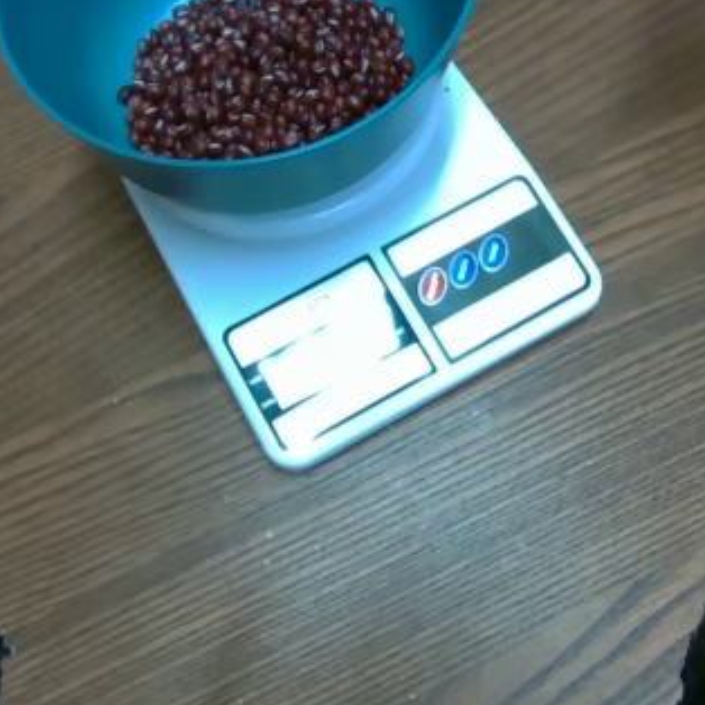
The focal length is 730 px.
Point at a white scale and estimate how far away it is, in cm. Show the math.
Pixel: (367, 293)
Endpoints: (202, 333), (525, 162)
Span in the image = √((525 − 202)² + (333 − 162)²) = 365 px
Real span ≈ 15.1 cm
Distance = focal length × real span ÷ span in the image = 730 × 15.1 ÷ 365 = 30.2 cm
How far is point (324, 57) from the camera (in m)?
0.29
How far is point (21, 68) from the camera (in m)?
0.24
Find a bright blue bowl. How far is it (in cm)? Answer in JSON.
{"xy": [72, 21], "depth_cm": 27.9}
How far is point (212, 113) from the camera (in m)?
0.29
